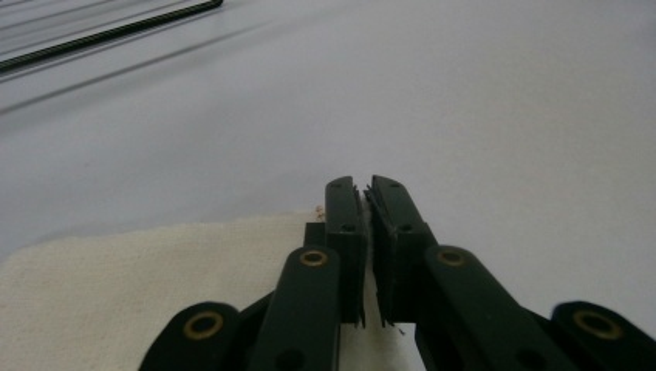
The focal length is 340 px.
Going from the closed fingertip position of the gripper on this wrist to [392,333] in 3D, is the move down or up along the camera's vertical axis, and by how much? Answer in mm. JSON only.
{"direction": "down", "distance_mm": 40}

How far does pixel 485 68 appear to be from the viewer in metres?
0.209

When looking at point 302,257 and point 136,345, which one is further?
point 136,345

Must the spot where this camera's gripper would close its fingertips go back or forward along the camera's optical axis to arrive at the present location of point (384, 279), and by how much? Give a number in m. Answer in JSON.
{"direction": "back", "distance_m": 0.028}

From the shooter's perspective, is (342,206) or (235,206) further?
(235,206)

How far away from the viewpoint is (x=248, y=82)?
0.180 m

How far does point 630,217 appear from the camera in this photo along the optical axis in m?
0.168

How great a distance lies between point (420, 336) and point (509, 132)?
0.491 ft

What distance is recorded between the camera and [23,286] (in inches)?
4.00

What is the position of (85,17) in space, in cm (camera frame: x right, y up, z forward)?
(-13.6, 9.5, 18.7)

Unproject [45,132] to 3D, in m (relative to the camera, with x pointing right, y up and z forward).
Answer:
(-0.128, 0.024, 0.151)

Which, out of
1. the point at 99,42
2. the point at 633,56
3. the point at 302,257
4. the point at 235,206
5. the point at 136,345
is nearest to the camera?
the point at 302,257

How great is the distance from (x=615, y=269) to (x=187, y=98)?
0.220 metres

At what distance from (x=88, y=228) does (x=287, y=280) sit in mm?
111

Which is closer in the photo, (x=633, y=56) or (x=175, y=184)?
(x=175, y=184)

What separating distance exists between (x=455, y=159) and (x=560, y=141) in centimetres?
6.8

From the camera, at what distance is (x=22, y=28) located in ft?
0.583

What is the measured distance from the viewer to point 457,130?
0.595ft

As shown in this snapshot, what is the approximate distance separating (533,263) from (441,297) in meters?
0.113

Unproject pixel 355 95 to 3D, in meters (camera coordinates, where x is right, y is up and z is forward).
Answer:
(0.015, 0.050, 0.185)

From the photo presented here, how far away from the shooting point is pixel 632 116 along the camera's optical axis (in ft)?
0.669

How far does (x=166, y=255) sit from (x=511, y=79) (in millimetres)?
213

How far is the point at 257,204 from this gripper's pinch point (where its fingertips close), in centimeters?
5.3

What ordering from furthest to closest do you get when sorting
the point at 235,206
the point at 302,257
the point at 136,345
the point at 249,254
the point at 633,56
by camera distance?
the point at 633,56, the point at 235,206, the point at 249,254, the point at 136,345, the point at 302,257

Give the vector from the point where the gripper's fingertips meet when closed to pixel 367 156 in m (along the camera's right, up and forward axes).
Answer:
(0.010, 0.022, 0.053)

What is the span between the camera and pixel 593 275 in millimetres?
150

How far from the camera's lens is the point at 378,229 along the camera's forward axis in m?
0.090
